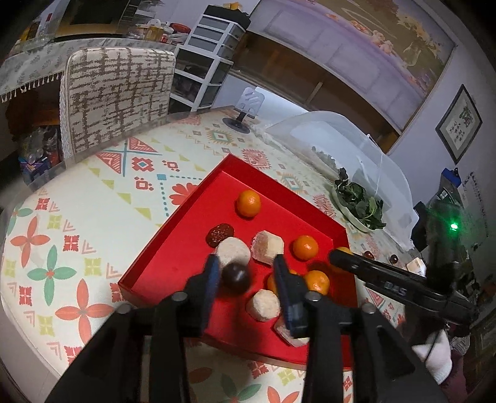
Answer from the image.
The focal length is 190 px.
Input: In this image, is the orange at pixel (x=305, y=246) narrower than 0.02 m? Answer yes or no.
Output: No.
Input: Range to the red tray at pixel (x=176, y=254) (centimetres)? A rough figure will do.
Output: Maybe 17 cm.
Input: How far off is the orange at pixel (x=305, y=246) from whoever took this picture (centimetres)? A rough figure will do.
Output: I'd estimate 23 cm.
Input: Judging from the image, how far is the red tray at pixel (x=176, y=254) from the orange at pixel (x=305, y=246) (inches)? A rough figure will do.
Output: My estimate is 6 in.
